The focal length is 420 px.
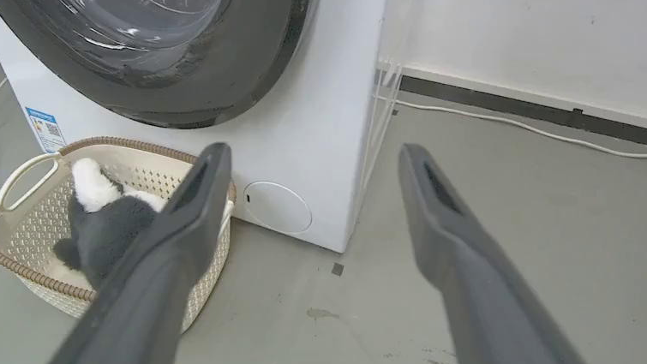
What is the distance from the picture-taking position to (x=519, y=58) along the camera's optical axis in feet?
3.026

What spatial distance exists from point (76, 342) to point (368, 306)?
0.627m

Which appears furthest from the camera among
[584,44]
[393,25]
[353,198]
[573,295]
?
[584,44]

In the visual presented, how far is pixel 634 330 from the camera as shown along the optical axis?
65.9 cm

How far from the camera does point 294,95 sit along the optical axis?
0.492 metres

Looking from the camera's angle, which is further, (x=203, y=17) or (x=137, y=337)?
(x=203, y=17)

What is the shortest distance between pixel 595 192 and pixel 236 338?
72.8 centimetres

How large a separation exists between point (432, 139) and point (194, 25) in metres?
0.607

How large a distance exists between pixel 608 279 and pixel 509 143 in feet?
1.121

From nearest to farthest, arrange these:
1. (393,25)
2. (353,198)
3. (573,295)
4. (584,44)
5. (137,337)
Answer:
1. (137,337)
2. (393,25)
3. (353,198)
4. (573,295)
5. (584,44)

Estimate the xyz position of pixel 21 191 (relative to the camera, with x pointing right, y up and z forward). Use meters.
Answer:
(-0.579, -0.020, 0.783)

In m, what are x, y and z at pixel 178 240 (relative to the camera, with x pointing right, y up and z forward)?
(-0.028, -0.011, 0.081)

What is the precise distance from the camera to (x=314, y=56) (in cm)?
44.6

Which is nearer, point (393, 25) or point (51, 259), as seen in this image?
point (393, 25)

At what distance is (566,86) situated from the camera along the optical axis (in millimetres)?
935

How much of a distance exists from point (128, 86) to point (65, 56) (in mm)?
104

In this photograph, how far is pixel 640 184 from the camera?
879 millimetres

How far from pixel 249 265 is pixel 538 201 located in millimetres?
555

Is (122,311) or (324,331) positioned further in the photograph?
(324,331)

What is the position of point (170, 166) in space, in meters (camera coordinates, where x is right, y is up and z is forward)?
(-0.238, 0.025, 0.644)

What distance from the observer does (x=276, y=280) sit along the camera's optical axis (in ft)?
2.213

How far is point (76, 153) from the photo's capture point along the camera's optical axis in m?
0.626

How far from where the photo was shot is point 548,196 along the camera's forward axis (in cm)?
84.5
